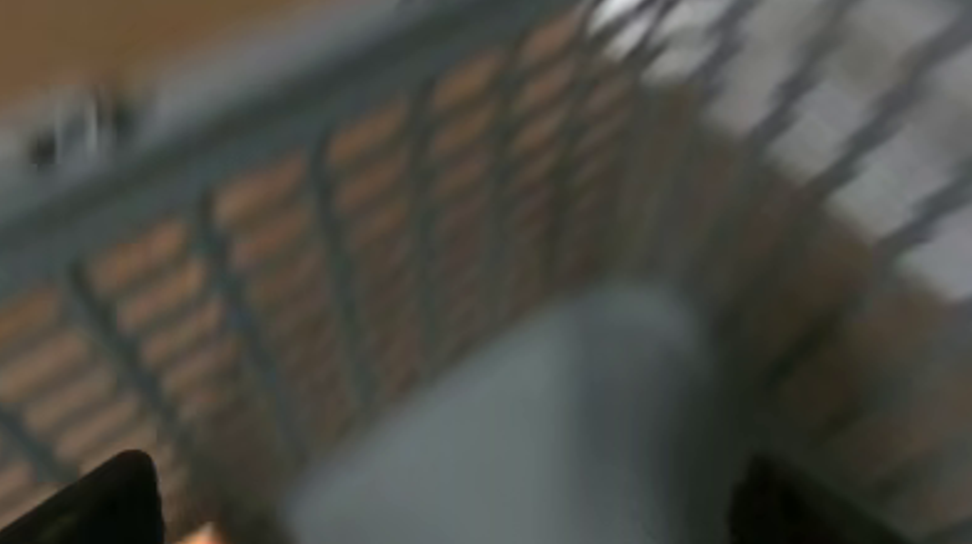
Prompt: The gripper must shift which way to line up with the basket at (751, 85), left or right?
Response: Right.

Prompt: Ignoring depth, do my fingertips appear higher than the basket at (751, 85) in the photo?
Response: No.

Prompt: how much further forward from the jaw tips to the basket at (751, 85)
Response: 24.8 centimeters.

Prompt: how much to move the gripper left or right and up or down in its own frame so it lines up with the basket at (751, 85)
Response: 12.7 centimeters right, 2.5 centimeters down.

